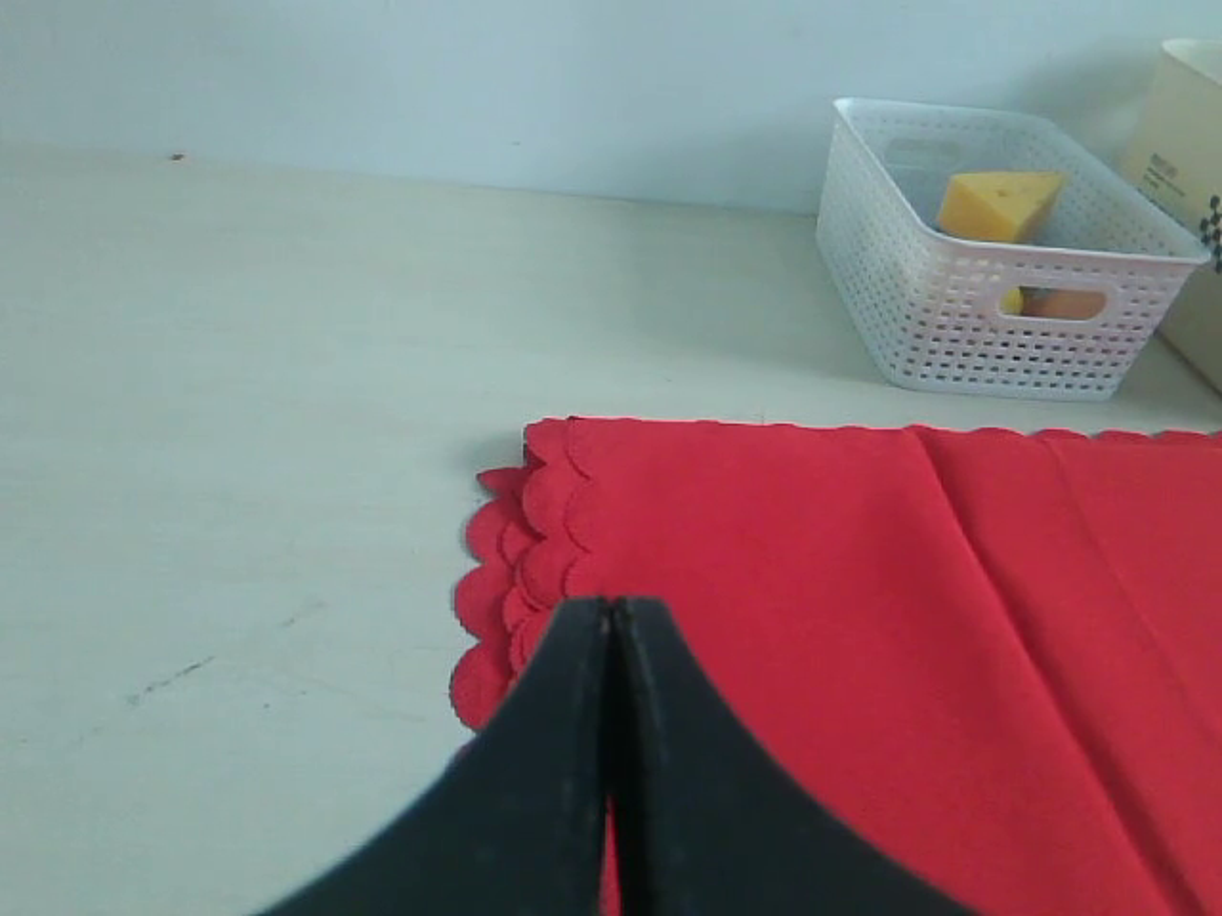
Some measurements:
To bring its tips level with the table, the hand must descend seventeen centimetres.
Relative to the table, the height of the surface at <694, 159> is three centimetres.
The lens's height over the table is twenty-seven centimetres.
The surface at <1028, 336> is four centimetres above the table.
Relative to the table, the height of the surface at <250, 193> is zero centimetres.
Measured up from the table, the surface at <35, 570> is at zero centimetres.
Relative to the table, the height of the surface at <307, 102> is five centimetres.
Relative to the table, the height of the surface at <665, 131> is five centimetres.
